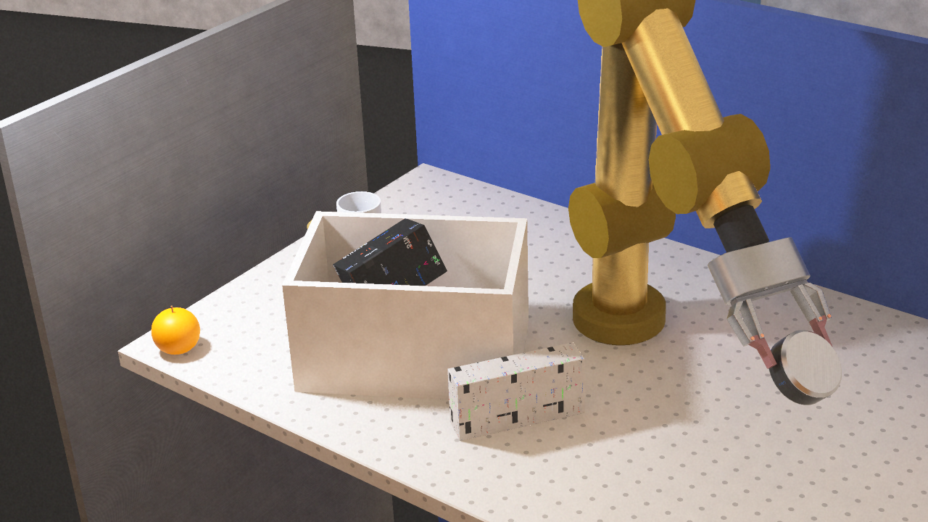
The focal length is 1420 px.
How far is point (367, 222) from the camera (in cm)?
199.6
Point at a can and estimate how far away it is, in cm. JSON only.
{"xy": [805, 367], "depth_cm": 165.6}
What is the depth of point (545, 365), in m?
1.809
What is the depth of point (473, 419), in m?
1.810
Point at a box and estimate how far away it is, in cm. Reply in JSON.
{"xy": [394, 258], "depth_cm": 190.1}
